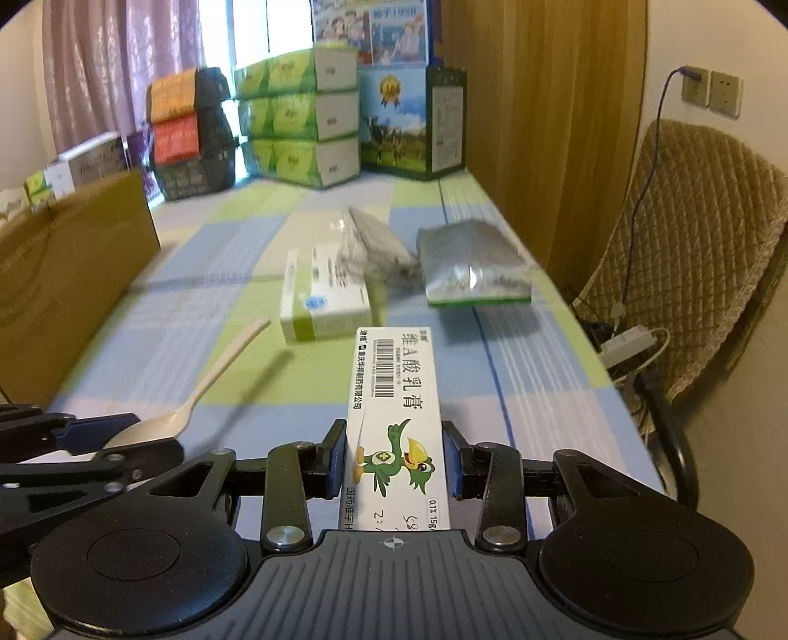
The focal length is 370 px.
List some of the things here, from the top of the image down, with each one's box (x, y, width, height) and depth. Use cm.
green tissue pack: [234, 45, 124, 54]; 44.7 cm
white green box: [233, 60, 36, 40]; 52.7 cm
green tissue pack: [238, 92, 121, 49]; 48.9 cm
white green box: [238, 97, 36, 41]; 57.3 cm
green tissue pack: [242, 136, 118, 52]; 54.1 cm
white green box: [241, 138, 35, 39]; 62.9 cm
white green box: [280, 244, 92, 98]; 29.0 cm
white power strip: [598, 325, 58, 44]; 58.4 cm
white green box: [338, 327, 112, 204]; 11.5 cm

